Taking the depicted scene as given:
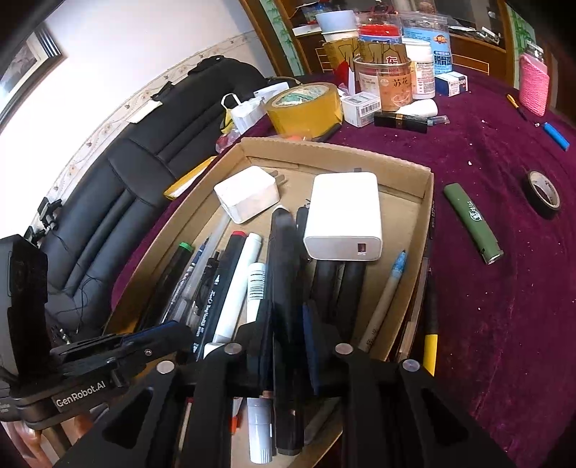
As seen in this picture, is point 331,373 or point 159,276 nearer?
point 331,373

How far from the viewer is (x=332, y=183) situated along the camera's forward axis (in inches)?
5.79

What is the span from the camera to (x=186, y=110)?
0.90 meters

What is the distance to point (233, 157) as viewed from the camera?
23.4 centimetres

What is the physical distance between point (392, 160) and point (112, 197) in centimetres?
107.9

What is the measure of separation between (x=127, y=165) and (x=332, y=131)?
974mm

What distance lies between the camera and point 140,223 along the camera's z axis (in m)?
0.87

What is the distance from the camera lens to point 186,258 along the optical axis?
8.14 inches

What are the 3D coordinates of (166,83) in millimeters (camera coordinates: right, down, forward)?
(-684, -951, 874)

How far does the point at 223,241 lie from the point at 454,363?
219 mm

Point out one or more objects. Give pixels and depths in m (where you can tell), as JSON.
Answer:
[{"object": "green lighter", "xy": [472, 223], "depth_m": 0.132}, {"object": "counter", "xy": [504, 306]}, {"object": "black padded seat", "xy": [118, 202], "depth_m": 0.787}, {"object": "black marker", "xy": [284, 288], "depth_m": 0.136}, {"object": "black tape roll", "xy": [544, 194]}]

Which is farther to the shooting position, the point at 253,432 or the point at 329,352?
the point at 253,432

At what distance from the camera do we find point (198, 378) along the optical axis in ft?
0.22

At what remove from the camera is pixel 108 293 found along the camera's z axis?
79.6cm

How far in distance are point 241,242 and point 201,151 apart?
101.6cm

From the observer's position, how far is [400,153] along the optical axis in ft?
0.69

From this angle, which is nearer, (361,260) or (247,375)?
(247,375)

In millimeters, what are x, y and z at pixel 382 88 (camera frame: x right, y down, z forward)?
(132, -216, 219)
